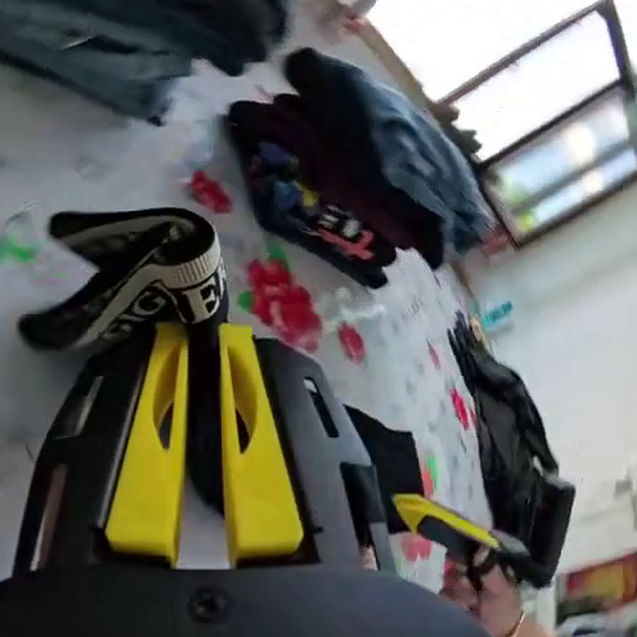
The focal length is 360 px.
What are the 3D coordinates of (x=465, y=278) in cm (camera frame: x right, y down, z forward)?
(99.5, -26.2, 238.3)

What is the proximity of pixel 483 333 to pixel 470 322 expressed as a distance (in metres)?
0.22

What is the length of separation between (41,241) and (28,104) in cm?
17.5

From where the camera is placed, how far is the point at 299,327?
1.521 ft

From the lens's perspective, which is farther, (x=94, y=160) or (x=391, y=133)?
(x=391, y=133)

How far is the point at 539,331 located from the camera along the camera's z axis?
1995mm

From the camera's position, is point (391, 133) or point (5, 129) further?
point (391, 133)

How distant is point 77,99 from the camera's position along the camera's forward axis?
30.0 cm

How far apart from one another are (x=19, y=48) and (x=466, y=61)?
6.529 ft

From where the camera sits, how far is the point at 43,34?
217 mm

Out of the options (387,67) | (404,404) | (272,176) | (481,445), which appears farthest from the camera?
(387,67)

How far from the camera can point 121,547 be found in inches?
2.02

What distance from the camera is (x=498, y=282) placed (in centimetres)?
224.8

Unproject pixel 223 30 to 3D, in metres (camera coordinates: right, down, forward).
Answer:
(-0.080, -0.309, 0.306)

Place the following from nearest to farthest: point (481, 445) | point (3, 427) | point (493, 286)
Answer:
1. point (3, 427)
2. point (481, 445)
3. point (493, 286)

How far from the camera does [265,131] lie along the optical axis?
50.5 cm

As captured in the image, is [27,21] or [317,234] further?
[317,234]

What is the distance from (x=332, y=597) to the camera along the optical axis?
48 mm

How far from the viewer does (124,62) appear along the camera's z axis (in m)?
0.29

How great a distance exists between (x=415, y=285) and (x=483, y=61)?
1.38 metres

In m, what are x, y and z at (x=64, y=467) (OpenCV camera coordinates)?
(-0.052, 0.033, 0.059)

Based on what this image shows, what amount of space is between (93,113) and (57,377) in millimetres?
312

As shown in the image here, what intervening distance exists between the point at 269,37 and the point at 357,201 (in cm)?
24.7
